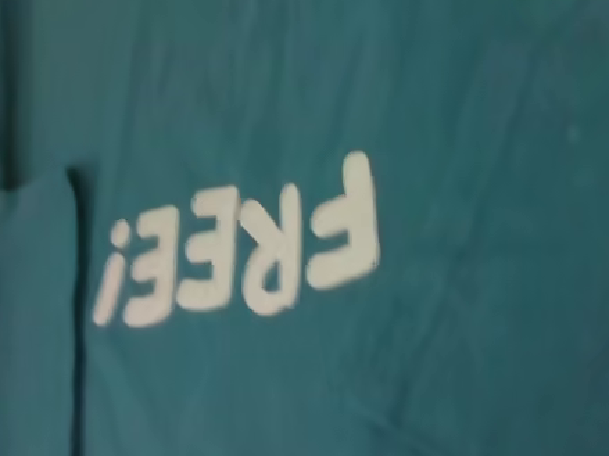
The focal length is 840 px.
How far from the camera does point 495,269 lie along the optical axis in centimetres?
26.2

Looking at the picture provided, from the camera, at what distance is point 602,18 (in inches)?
10.11

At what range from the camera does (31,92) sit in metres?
0.532

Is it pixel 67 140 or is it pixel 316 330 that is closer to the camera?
pixel 316 330

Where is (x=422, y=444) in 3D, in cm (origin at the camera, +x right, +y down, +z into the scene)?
(3.7, 6.8, 26.5)

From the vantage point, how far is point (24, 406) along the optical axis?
0.438 metres

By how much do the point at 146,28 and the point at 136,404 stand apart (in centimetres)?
20.1

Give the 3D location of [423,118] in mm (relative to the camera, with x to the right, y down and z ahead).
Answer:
(43, -39, 298)

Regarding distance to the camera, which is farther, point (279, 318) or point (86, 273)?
point (86, 273)

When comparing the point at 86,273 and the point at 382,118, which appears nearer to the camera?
the point at 382,118

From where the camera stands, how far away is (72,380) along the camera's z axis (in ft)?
1.358

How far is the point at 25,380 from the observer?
44.3 cm

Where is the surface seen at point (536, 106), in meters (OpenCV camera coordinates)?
(0.074, -0.039, 0.266)

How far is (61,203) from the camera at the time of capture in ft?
1.519

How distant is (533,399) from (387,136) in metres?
0.111

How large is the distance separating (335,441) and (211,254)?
4.29 inches

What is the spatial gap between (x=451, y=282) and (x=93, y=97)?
0.909 ft

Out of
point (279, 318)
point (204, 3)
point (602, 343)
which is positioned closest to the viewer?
point (602, 343)

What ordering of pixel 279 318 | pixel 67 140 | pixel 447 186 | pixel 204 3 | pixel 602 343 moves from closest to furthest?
pixel 602 343 → pixel 447 186 → pixel 279 318 → pixel 204 3 → pixel 67 140

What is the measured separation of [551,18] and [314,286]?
0.126 m

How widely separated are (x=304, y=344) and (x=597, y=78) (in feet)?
0.454

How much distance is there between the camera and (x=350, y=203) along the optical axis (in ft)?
1.029

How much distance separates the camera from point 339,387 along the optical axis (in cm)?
29.5
